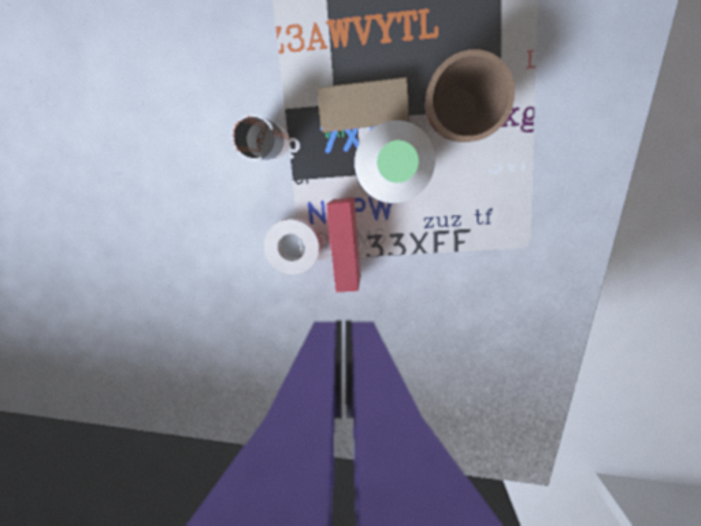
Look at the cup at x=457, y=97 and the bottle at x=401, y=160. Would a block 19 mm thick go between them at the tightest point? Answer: nope
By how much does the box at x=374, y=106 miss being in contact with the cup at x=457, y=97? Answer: around 18 mm
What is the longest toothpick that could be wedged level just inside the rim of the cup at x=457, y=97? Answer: around 64 mm
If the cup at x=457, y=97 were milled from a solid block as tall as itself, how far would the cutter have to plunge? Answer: around 78 mm
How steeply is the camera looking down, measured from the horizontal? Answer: around 76 degrees
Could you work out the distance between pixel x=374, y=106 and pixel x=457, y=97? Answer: around 87 mm
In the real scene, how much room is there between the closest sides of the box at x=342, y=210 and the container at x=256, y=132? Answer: around 70 mm
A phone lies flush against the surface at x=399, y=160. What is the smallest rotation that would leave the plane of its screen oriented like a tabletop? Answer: around 0 degrees
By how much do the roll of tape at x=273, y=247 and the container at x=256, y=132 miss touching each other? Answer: around 66 mm
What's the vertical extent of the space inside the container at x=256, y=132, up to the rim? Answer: around 67 mm
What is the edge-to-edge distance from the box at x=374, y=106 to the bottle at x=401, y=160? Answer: around 6 mm
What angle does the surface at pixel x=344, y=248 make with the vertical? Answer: around 90 degrees
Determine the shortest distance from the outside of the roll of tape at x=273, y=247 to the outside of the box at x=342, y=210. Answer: around 19 mm
